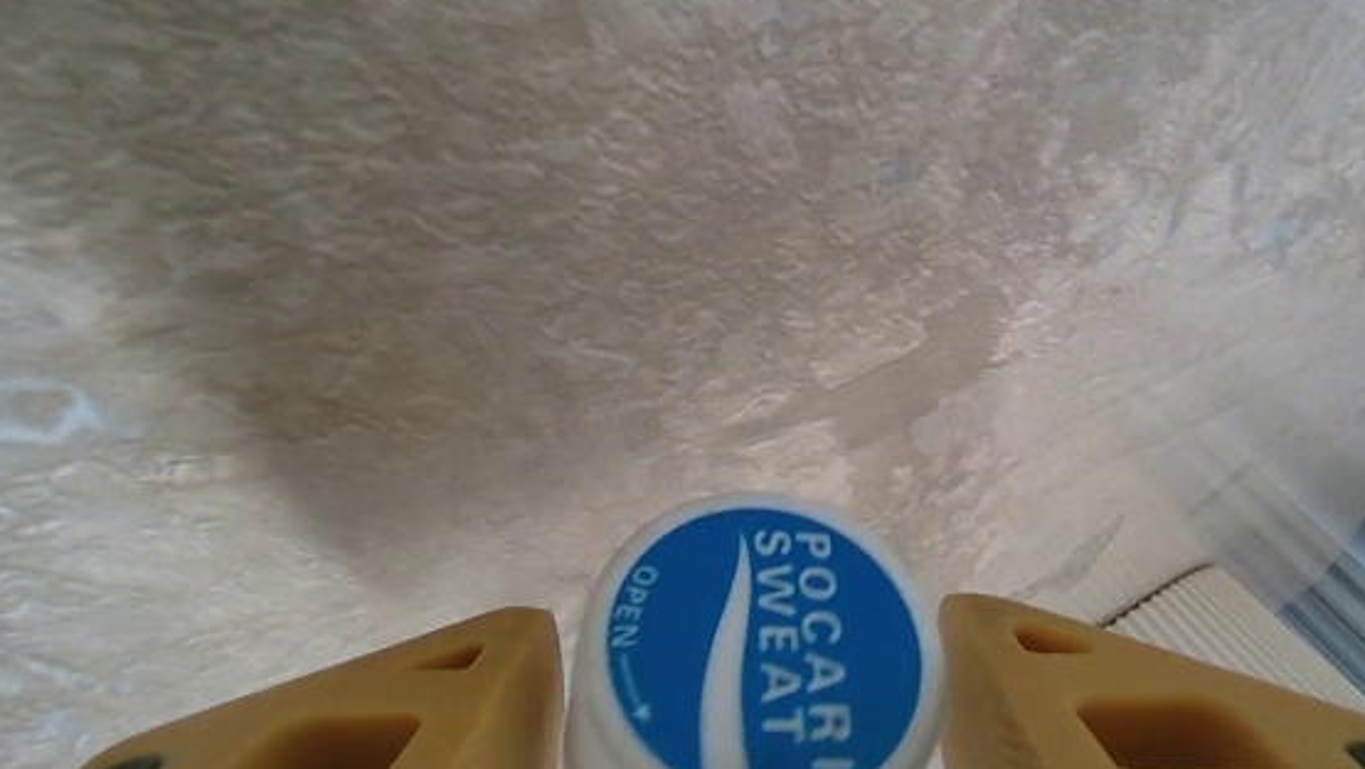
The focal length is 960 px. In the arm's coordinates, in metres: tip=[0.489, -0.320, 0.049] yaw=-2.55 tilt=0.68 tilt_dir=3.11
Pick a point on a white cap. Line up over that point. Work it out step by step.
White cap: at (760, 666)
Spot straight below the gripper: (624, 466)
Error right in the picture ≈ -0.004 m
Error up in the picture ≈ 0.016 m, after correcting for the viewing angle (in raw pixels, the point is below the landing spot)
Picture right, in the arm's axes = (cos(yaw), sin(yaw)) = (cos(-2.55), sin(-2.55)) = (-0.830, -0.558)
Picture up, in the arm's axes = (-sin(yaw), cos(yaw)) = (0.558, -0.830)
Move = error right × picture right + error up × picture up = -0.004 × (-0.830, -0.558) + 0.016 × (0.558, -0.830) = (0.012, -0.011) m
New position = tip + move = (0.489, -0.320) + (0.012, -0.011) = (0.501, -0.331) m
Distance to move = √(0.012² + (-0.011)²) = 0.016 m
Lined up to begin with (within 0.02 m)? 0.016 < 0.02, so yes
